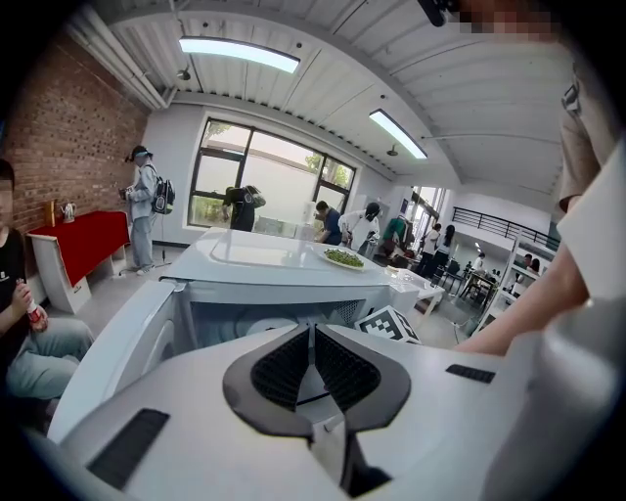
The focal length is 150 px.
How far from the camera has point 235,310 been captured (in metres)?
0.37

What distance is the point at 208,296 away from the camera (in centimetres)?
15.1

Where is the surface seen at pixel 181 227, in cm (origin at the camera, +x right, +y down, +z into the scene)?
(-254.8, -51.7, 232.1)

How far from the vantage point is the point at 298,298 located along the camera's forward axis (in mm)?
202

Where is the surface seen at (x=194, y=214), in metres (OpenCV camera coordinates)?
(-2.437, -0.811, 2.542)

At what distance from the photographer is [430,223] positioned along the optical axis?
5025mm

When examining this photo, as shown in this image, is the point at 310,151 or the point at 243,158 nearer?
the point at 243,158

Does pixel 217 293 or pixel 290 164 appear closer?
pixel 217 293

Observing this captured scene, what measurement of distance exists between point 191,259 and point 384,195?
4671 mm

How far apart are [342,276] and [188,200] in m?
3.38

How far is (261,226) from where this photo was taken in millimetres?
2742

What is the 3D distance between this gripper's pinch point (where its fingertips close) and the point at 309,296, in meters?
0.10

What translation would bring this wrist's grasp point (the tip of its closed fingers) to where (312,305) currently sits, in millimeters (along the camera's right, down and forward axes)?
(-7, 112, 346)

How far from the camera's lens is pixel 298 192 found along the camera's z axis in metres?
3.30

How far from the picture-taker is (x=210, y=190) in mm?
2543

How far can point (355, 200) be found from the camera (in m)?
3.59

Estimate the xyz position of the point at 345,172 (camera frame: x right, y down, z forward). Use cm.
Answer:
(87.7, -212.9, 354.8)

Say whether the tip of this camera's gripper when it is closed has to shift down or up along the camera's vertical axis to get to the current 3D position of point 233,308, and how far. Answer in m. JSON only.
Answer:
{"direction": "down", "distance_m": 0.100}

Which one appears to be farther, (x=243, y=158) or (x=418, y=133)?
(x=243, y=158)

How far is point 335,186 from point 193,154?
322.2cm

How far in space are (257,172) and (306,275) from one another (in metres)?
3.31

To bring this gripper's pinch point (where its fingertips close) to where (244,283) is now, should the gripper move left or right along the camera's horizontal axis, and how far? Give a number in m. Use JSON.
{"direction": "left", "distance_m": 0.089}

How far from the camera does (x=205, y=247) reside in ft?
0.75

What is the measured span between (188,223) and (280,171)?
2.25m

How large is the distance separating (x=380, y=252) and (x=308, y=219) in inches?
109.46

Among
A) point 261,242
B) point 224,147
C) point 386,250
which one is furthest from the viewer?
point 386,250

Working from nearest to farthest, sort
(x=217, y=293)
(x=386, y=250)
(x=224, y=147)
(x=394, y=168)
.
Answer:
(x=217, y=293)
(x=224, y=147)
(x=394, y=168)
(x=386, y=250)
